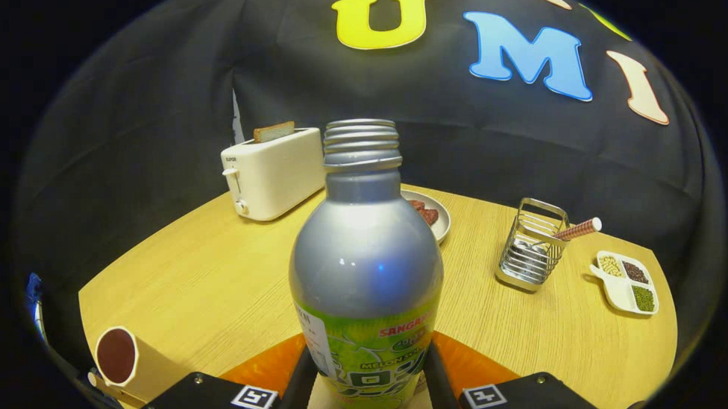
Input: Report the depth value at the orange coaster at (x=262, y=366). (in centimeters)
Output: 8.3 cm
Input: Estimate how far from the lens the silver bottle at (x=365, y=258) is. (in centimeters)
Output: 7.3 cm
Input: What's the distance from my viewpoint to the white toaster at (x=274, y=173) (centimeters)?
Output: 45.0 cm
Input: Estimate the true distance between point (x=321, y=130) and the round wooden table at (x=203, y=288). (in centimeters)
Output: 63.6 cm
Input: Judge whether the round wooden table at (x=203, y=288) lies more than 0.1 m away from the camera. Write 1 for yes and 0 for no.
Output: 1
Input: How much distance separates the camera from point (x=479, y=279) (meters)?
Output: 0.274 m
